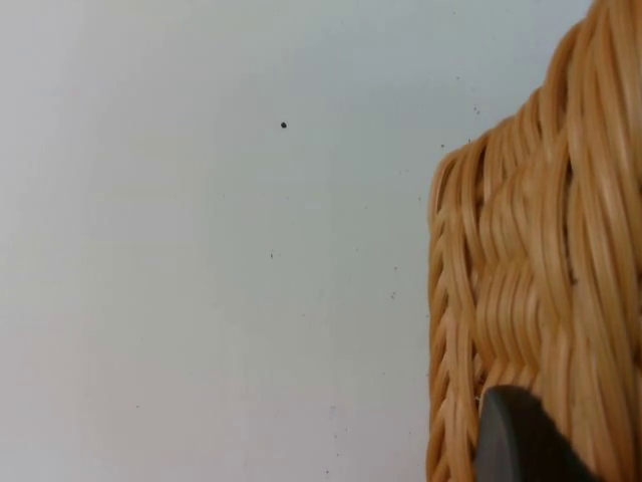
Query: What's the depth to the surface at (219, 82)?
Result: About 24.3 cm from the camera.
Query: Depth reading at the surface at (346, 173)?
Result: I'd say 25.7 cm.
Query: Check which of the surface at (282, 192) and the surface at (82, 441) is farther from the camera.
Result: It would be the surface at (282, 192).
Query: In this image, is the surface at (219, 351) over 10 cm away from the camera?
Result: yes
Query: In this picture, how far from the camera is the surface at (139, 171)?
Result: 22.9 cm.
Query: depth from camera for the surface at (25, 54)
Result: Somewhere near 22.0 cm.
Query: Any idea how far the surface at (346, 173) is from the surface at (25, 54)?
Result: Around 12.7 cm, point to point.
